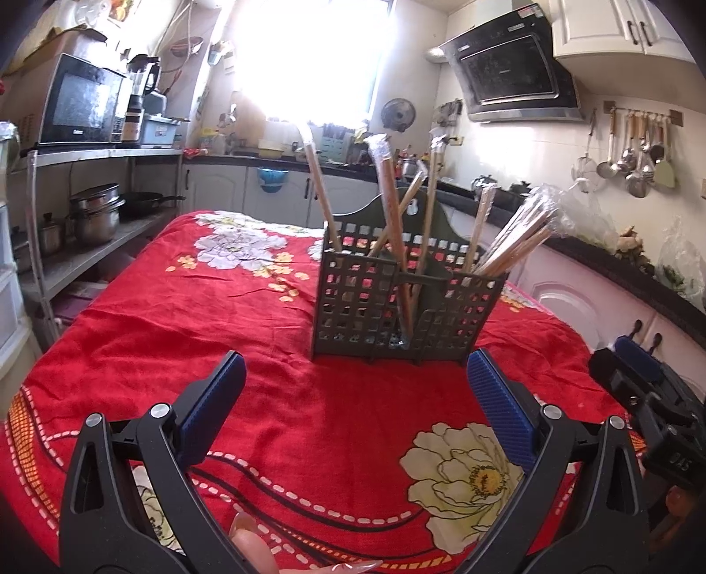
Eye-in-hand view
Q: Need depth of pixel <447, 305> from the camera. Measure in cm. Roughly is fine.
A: approx. 24 cm
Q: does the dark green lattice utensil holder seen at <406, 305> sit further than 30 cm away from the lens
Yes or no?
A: no
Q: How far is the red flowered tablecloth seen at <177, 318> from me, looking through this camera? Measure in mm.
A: approx. 236 mm
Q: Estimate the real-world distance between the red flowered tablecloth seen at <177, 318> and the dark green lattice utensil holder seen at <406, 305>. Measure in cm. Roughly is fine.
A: approx. 23 cm
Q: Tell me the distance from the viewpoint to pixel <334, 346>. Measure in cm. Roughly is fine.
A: approx. 25 cm
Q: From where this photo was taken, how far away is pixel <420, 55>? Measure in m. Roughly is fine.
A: approx. 1.75 m
